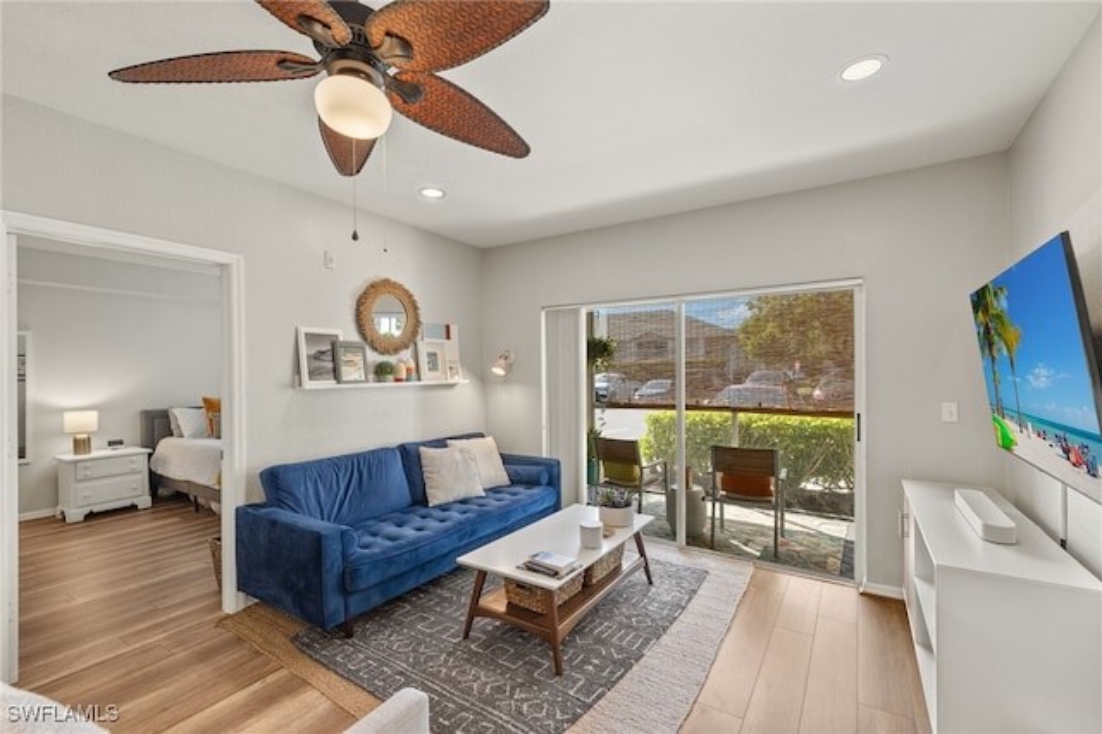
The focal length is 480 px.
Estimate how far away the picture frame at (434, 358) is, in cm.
413.3
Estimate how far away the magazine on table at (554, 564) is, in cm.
229.3
